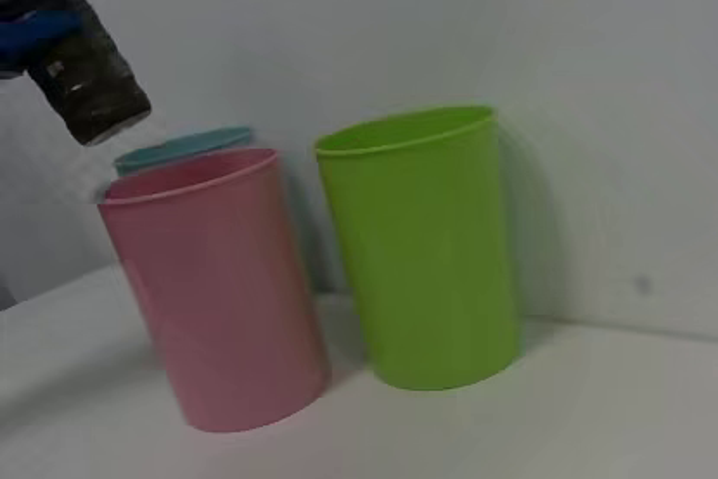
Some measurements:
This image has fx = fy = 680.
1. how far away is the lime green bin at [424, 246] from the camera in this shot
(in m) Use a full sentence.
The lime green bin at [424, 246] has a depth from the camera of 0.529 m.
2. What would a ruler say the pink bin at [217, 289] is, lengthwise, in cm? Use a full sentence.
Judging from the image, the pink bin at [217, 289] is about 26.7 cm long.
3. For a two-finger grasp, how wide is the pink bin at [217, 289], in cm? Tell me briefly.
Edge to edge, the pink bin at [217, 289] spans 14.1 cm.
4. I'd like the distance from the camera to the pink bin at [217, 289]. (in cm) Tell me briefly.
The pink bin at [217, 289] sits 54.4 cm from the camera.
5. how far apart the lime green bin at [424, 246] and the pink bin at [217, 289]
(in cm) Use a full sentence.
A string stretched from the lime green bin at [424, 246] to the pink bin at [217, 289] would measure 16.9 cm.
